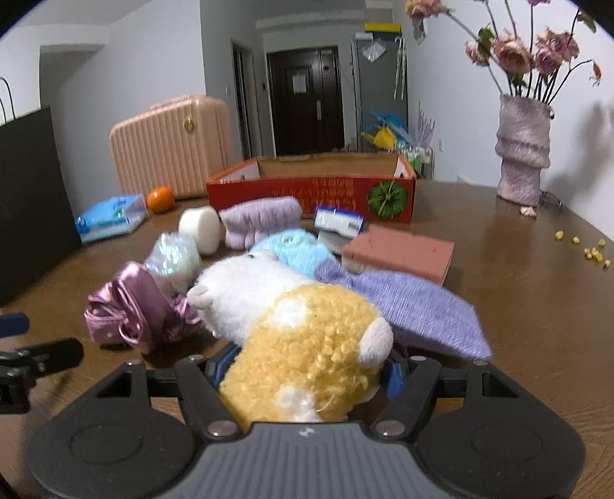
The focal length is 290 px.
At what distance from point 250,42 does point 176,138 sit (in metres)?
4.024

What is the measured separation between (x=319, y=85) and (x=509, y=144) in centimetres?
446.9

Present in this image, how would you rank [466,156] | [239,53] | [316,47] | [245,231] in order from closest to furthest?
[245,231] < [466,156] < [239,53] < [316,47]

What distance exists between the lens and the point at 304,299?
10.9cm

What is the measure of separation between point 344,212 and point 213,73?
3030 mm

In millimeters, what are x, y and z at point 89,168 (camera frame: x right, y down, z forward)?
(-2845, -1416, 2712)

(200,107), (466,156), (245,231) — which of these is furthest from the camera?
(466,156)

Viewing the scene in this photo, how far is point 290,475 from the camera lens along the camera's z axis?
0.139 feet

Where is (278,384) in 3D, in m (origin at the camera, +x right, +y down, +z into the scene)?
(-0.010, 0.035, 0.088)

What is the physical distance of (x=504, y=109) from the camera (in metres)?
0.413

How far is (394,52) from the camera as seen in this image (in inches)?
84.75

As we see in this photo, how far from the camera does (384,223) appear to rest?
0.399 m

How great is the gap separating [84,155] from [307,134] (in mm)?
3488

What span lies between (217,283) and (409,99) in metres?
3.029

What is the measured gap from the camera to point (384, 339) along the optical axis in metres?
0.101

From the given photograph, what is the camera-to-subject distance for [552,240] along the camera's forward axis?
33.2 centimetres

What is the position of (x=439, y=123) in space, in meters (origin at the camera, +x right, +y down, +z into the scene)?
(0.885, -1.032, 1.567)

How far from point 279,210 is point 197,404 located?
11.49 inches

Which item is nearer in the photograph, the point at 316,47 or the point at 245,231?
the point at 245,231

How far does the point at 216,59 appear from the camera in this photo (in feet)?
7.498

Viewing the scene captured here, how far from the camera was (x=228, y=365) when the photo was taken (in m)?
0.104

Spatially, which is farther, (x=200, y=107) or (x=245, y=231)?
(x=200, y=107)
